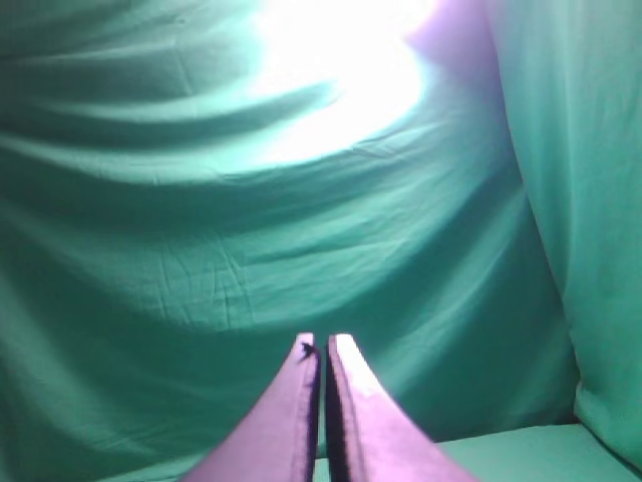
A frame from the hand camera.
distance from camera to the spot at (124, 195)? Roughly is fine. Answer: Roughly 0.54 m.
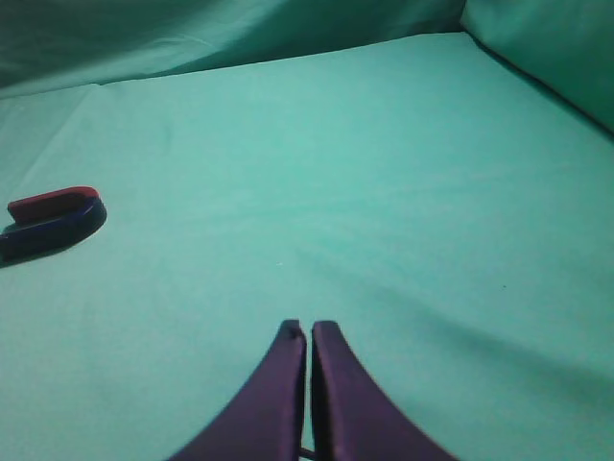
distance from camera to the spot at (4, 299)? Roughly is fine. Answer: Roughly 0.34 m.
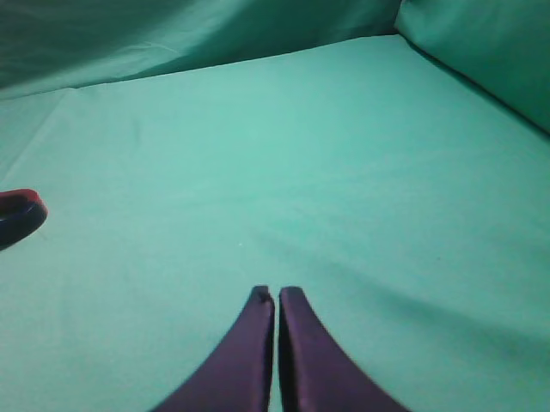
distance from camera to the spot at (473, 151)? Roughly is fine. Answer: Roughly 0.41 m.
